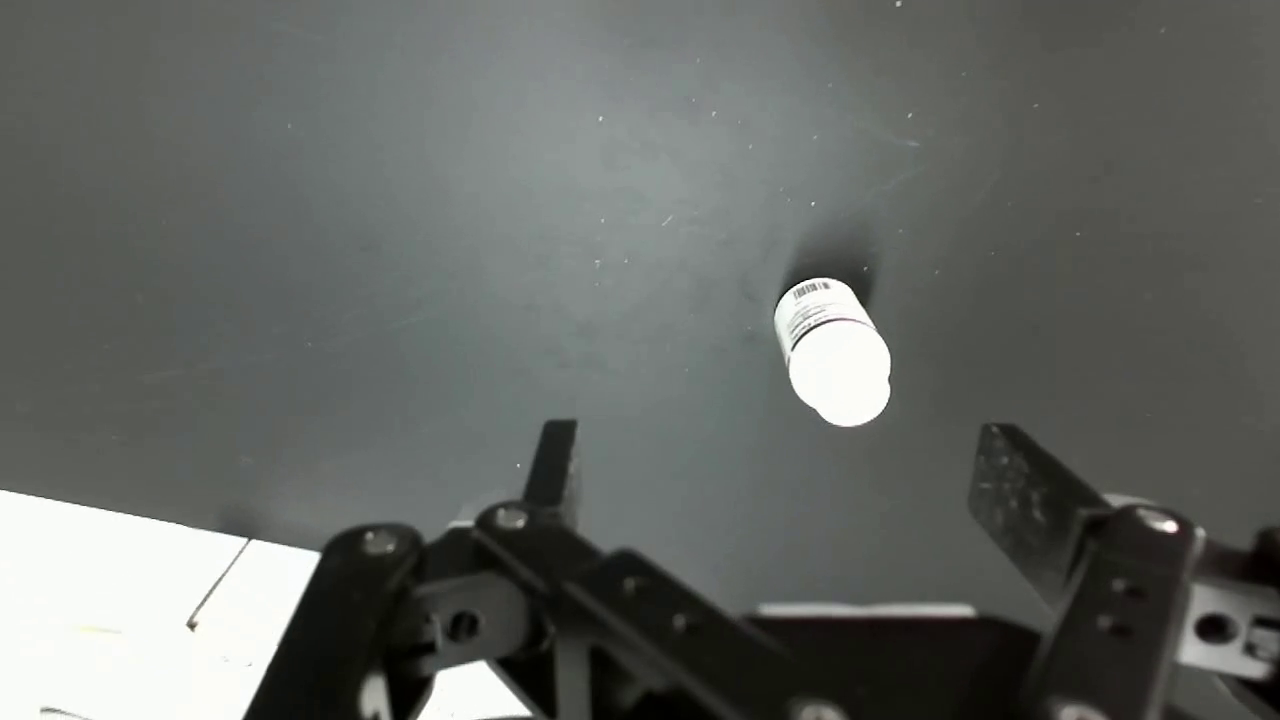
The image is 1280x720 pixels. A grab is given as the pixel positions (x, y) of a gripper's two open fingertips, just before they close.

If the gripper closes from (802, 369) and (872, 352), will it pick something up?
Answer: No

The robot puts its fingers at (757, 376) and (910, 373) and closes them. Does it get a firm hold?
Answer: Yes

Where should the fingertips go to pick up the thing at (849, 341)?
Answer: [[774, 387], [901, 334]]

